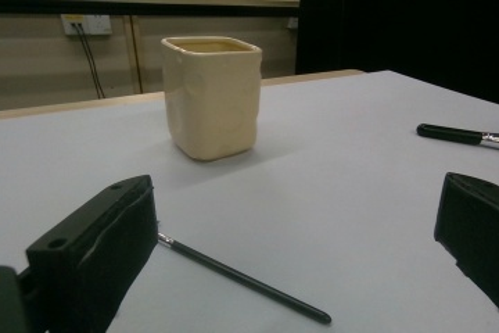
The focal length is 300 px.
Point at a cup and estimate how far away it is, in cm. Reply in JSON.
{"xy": [211, 97], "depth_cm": 27.2}
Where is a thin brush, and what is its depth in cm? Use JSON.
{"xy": [241, 278], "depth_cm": 19.4}
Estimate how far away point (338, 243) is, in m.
0.230
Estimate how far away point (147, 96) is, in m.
0.521
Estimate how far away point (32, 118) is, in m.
0.365
